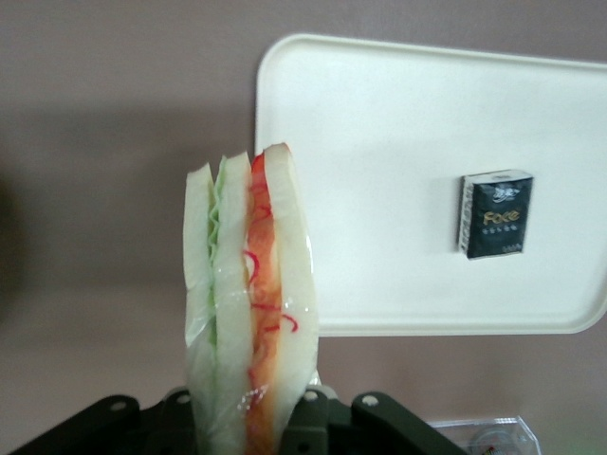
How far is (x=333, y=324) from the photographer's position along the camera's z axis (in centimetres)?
37.5

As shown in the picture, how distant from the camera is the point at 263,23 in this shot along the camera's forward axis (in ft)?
0.88

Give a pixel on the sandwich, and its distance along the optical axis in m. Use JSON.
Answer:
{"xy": [252, 313], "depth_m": 0.118}

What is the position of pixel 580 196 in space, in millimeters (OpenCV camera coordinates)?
(264, -34, 352)

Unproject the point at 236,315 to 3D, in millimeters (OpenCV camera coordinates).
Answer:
(-22, 27, 118)

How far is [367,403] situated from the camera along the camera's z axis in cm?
10.4

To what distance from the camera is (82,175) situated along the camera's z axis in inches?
11.66

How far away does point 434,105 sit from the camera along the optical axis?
305 millimetres

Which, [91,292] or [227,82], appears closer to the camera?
[227,82]

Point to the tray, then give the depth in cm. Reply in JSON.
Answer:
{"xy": [379, 142], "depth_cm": 31.2}

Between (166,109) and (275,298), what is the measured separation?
0.23 m

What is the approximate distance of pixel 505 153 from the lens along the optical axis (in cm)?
32.7

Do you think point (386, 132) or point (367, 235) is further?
point (367, 235)

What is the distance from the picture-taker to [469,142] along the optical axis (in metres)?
0.32

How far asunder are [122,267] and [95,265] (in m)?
0.02

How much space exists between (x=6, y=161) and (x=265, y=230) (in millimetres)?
274

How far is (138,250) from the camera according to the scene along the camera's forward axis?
32.5 centimetres

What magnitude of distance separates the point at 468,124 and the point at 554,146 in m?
0.09

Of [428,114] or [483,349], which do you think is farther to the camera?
[483,349]
